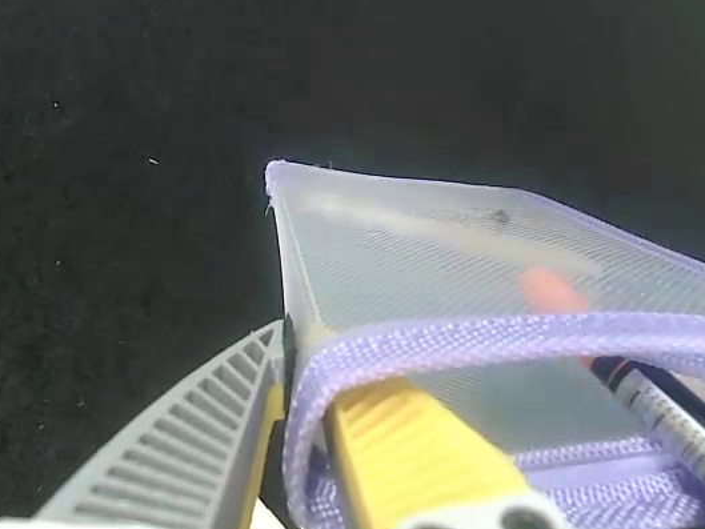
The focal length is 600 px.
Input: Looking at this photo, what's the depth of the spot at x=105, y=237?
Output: It's roughly 10.7in from the lens.
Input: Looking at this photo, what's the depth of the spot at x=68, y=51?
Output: It's roughly 10.6in from the lens.
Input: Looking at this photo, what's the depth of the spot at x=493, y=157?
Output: It's roughly 12.6in from the lens.
